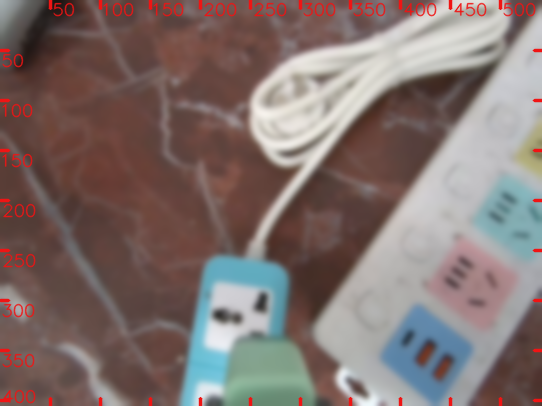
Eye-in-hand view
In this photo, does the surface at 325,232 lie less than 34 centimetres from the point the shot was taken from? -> yes
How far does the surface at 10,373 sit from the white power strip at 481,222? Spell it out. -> thirty centimetres
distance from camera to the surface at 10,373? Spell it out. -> twenty centimetres
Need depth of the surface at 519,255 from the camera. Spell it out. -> seventeen centimetres
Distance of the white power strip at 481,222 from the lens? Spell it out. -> seventeen centimetres
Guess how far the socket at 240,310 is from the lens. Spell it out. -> seventeen centimetres
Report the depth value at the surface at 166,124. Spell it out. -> twenty-four centimetres
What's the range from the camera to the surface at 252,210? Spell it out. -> twenty-one centimetres
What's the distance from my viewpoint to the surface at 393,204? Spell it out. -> twenty-one centimetres
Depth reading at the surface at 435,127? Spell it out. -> twenty-two centimetres
